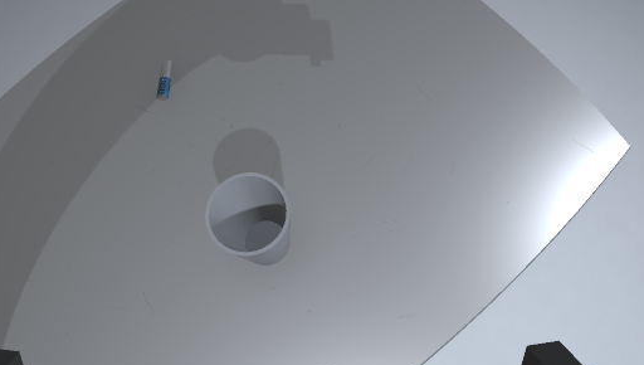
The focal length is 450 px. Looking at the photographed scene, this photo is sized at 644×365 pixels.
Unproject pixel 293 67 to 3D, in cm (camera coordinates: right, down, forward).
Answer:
(-3.1, -13.3, 50.7)

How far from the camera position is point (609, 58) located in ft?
4.612

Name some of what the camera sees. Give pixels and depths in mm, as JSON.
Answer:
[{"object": "battery", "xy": [165, 81], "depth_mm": 493}, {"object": "cup", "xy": [250, 218], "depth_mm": 424}]

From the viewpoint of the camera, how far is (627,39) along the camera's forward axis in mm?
1439

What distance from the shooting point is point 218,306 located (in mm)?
416

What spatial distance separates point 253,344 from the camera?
0.403 meters

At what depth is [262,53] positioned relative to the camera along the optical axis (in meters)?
0.516

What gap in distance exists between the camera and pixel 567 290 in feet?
3.729

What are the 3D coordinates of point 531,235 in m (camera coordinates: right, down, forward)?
(0.219, 0.052, 0.431)

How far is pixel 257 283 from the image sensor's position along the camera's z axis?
0.423m

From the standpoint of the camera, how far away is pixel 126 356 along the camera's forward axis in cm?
39.8
